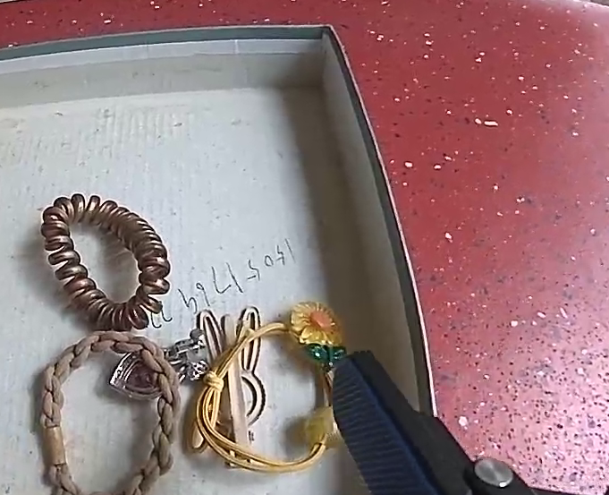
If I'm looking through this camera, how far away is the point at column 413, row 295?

about 0.168 metres

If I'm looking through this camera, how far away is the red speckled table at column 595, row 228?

about 0.238 metres

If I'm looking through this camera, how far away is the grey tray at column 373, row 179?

about 0.194 metres

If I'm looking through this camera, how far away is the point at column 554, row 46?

about 0.312 metres

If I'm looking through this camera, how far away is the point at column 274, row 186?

about 0.226 metres

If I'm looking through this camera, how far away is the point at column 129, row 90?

about 0.247 metres

